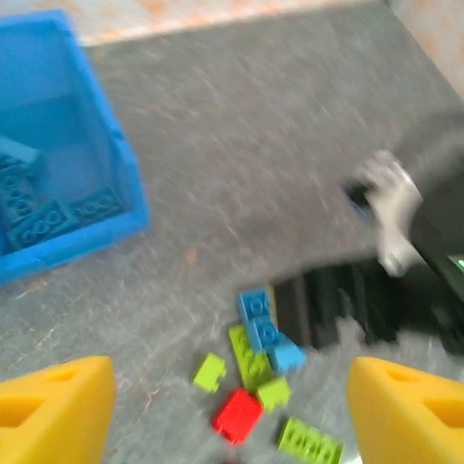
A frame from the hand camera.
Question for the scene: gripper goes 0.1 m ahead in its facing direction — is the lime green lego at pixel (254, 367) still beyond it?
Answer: yes
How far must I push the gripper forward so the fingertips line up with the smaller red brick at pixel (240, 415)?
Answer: 17.9 cm
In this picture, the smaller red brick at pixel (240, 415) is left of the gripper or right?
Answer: right
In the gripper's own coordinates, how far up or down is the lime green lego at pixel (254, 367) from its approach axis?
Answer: down 23.0 cm
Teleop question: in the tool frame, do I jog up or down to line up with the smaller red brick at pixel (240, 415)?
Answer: down
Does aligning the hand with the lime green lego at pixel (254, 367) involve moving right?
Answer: yes
